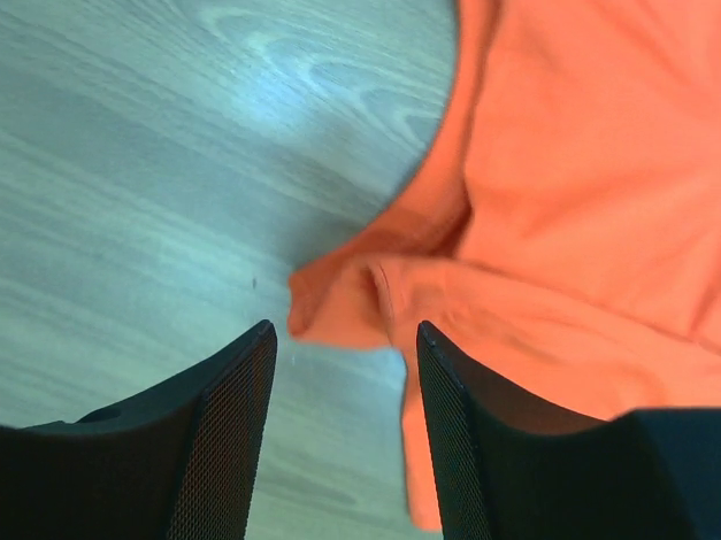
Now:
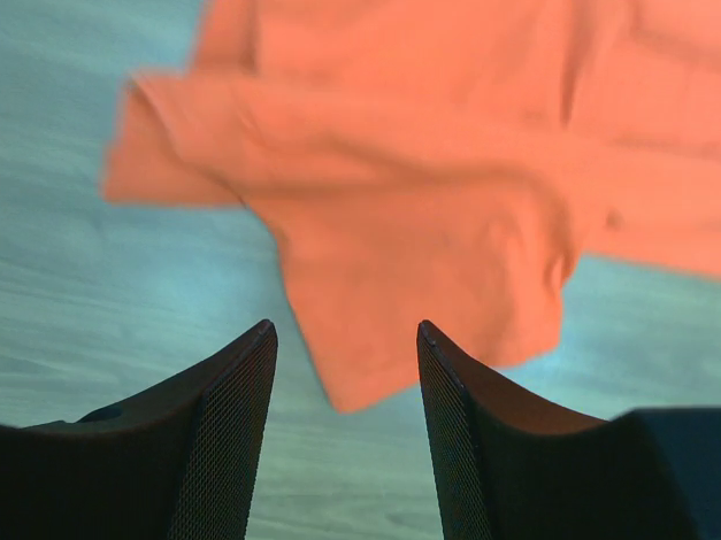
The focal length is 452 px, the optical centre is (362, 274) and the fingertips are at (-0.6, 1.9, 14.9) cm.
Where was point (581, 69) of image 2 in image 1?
[713, 296]
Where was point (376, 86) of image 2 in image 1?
[542, 284]
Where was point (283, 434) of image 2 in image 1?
[356, 532]
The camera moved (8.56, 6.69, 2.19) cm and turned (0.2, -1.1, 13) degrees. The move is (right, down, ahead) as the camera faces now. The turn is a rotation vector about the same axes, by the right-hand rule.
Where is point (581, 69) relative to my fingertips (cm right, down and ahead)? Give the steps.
In image 1: (713, 296)
Lens distortion: small
Without the rotation = (713, 296) rotated by (-0.2, 1.1, -13) degrees = (723, 216)
Shift in y = 216 - 69 = 147 px
Pixels from centre = 216 - 274 = -58 px
Depth = (focal length × move down - pixels from centre × move ahead) / shift = (452 × 6.69 - (-58) × 2.19) / 147 = (3023.88 - (-127.02)) / 147 = 3150.9 / 147 = 21.4 cm
Right of the camera ≈ 10.5 cm
Down from the camera ≈ -9.8 cm
From the fingertips = (right, down, depth) - fingertips = (10.5, -9.8, 21.4) - (-0.6, 1.9, 14.9) = (11.1, -11.7, 6.5) cm
Would closing now pinch that exact spot? no
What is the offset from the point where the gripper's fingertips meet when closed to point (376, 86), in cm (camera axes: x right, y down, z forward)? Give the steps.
In image 1: (542, 284)
Lens distortion: small
Without the rotation = (542, 284) rotated by (-0.2, 1.1, -13) degrees = (550, 244)
Shift in x = 550 - 376 = 174 px
Pixels from centre = 550 - 362 = 188 px
Depth = (focal length × move right - pixels from centre × move ahead) / shift = (452 × 8.56 - 188 × 2.19) / 174 = (3869.12 - 411.72) / 174 = 3457.4 / 174 = 19.9 cm
Right of the camera = (x - centre x) × depth / focal length = (376 - 362) × 19.9 / 452 = 0.6 cm
Down from the camera = (y - centre y) × depth / focal length = (86 - 274) × 19.9 / 452 = -8.3 cm
From the fingertips = (right, down, depth) - fingertips = (0.6, -8.3, 19.9) - (-0.6, 1.9, 14.9) = (1.2, -10.2, 5.0) cm
Would closing now pinch that exact spot? no
